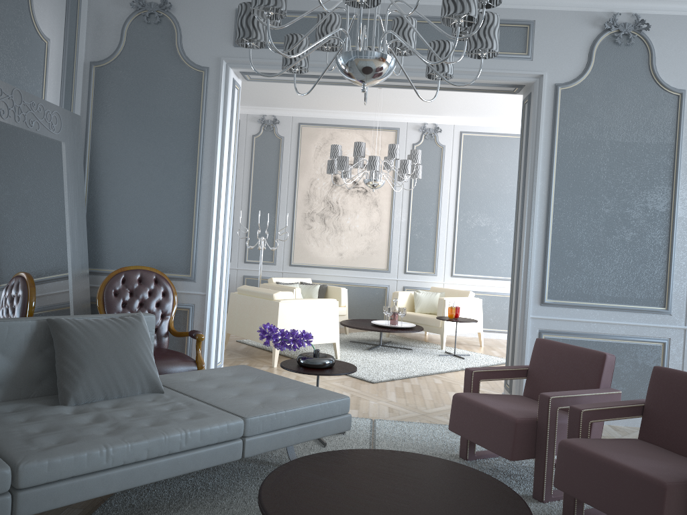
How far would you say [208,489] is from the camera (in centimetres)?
244

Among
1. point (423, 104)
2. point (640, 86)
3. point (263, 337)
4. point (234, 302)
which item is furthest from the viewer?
point (423, 104)

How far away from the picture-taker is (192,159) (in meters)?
4.00

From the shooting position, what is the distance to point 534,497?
255 cm

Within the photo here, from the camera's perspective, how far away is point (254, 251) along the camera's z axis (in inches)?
301

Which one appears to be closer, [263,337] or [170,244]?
[263,337]

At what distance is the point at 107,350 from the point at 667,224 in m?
3.40

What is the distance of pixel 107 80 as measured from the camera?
404cm

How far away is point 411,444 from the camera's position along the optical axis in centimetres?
317

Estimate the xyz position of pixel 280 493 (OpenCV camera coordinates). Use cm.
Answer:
(-20, 79, 191)

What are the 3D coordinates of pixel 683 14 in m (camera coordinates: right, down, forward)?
(2.18, -1.49, 3.81)

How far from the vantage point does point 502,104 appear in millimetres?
6668

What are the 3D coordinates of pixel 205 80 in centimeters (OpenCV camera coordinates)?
(-92, -111, 398)

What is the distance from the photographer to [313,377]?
465cm

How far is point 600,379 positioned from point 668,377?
0.35 metres

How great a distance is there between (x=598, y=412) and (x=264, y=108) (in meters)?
6.12

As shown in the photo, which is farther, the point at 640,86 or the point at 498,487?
the point at 640,86

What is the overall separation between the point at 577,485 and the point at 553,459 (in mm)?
372

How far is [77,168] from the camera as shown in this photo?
12.7 ft

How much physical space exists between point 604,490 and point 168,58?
3558 millimetres

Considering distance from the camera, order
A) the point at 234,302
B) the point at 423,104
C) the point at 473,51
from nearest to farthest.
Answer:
the point at 473,51
the point at 234,302
the point at 423,104

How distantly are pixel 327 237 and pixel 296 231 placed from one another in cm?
40

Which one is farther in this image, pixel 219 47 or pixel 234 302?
pixel 234 302
